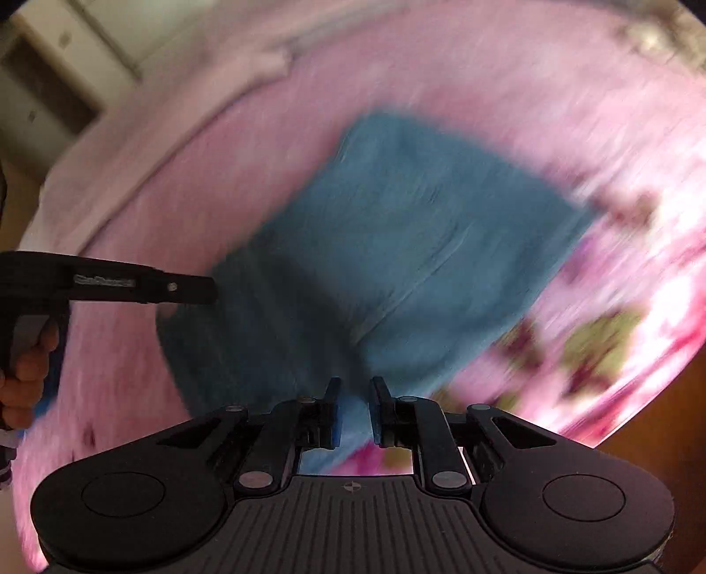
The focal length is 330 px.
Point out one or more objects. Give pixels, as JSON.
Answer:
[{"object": "fluffy pink floral blanket", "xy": [618, 186]}]

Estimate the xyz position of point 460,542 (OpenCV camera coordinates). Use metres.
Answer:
(0.017, 0.038, 0.041)

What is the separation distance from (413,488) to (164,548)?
0.152ft

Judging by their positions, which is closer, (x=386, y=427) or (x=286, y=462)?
(x=286, y=462)

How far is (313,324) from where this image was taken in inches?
9.52

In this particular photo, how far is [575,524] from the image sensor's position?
38mm

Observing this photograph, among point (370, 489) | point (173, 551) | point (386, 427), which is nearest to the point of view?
point (173, 551)

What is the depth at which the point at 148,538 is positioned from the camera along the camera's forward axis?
36 millimetres

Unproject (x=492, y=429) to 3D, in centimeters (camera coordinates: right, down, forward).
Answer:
(3.6, 3.2, 7.6)

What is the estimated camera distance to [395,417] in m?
0.099

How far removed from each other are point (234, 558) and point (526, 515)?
1.92 inches

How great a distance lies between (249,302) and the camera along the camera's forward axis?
0.882 ft

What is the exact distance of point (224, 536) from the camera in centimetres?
4.1

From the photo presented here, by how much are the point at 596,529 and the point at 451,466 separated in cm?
3.5

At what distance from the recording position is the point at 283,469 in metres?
0.061

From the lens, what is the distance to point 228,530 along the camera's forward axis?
43mm

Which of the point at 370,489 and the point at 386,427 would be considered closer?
the point at 370,489
